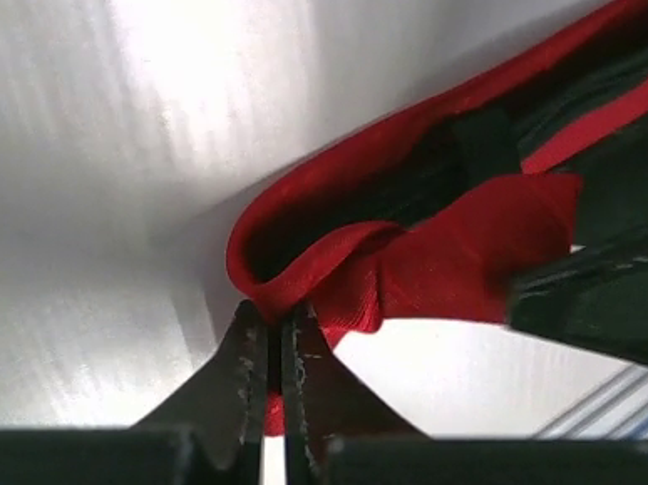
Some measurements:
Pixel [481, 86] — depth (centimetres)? Approximately 16.8 centimetres.
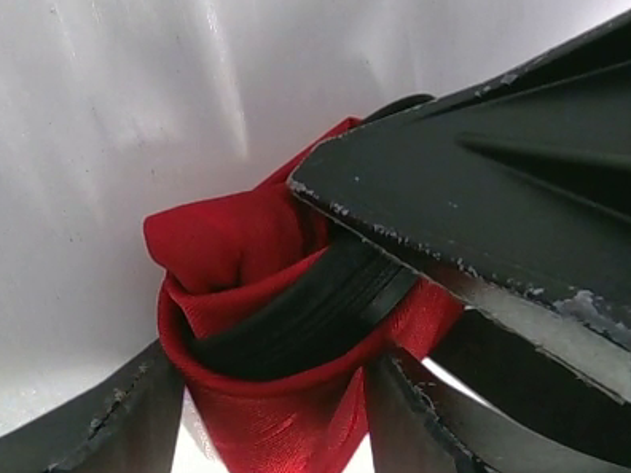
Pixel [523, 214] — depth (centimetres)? Approximately 9.4 centimetres.
